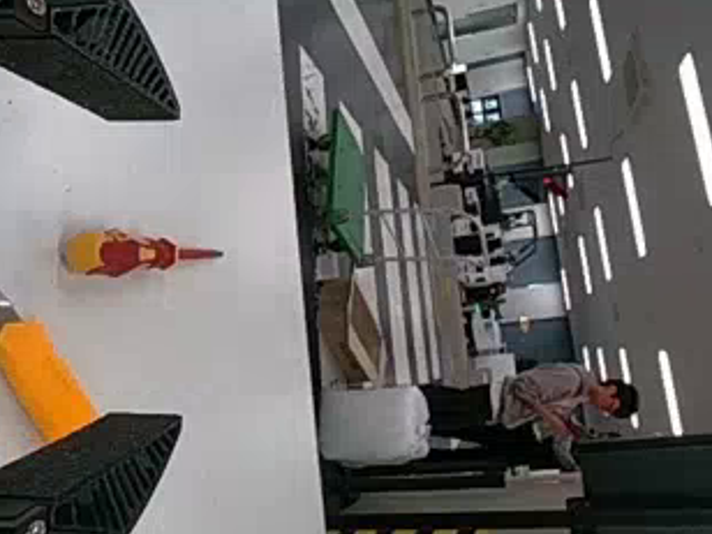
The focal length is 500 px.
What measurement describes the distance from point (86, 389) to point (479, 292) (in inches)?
390.28

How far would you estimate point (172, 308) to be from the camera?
17.18 inches

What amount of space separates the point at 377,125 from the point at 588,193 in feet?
15.88

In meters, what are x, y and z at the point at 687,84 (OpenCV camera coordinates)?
(2.734, -1.508, 4.040)

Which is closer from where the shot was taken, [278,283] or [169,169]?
[169,169]

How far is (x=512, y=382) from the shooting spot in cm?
307.0

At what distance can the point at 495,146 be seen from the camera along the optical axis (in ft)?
32.55

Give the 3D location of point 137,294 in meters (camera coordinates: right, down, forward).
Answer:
(-0.172, 0.022, 0.398)

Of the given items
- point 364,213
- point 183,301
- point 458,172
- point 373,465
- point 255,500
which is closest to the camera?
point 183,301

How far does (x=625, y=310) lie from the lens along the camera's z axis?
771.6 cm

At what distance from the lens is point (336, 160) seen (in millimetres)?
2816

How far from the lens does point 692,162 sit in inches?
170.67

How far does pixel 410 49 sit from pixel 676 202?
4.12 meters

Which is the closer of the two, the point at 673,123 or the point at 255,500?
the point at 255,500

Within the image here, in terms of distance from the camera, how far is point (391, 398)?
8.130ft

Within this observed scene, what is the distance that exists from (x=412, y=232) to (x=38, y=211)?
5804 millimetres

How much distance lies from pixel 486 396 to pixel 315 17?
2787 mm

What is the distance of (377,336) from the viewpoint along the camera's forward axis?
10.476ft

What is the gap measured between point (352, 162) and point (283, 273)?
252.7 centimetres

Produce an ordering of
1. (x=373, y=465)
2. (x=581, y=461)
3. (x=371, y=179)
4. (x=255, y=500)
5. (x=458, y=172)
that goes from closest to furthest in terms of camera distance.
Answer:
(x=255, y=500) → (x=581, y=461) → (x=373, y=465) → (x=371, y=179) → (x=458, y=172)

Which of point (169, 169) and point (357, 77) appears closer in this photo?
point (169, 169)

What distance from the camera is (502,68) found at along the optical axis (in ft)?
31.05

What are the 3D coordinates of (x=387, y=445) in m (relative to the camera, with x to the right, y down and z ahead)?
(0.148, 0.841, 2.369)
